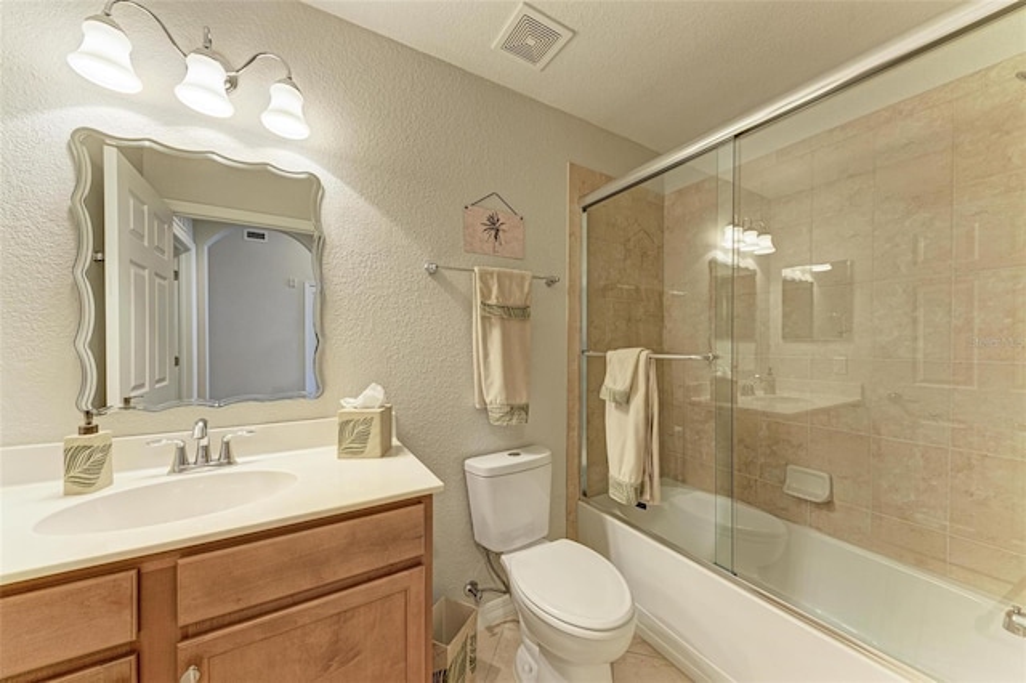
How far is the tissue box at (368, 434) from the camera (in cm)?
118.1
